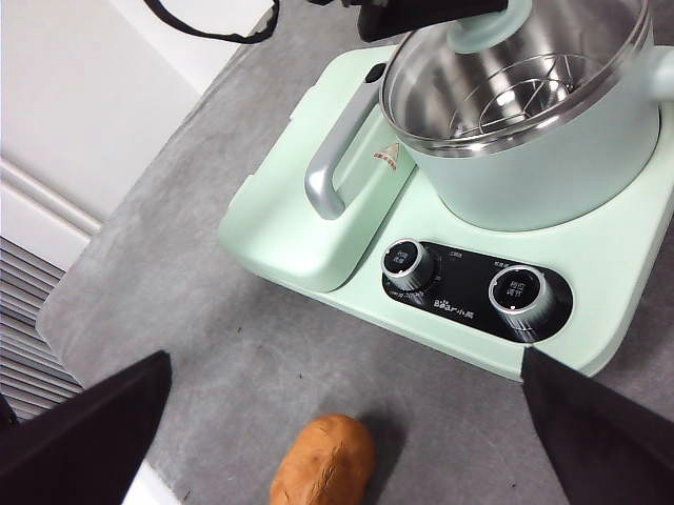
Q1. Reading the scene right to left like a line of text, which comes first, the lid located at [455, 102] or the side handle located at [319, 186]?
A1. the lid

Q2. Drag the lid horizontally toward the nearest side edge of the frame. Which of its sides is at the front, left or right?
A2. right

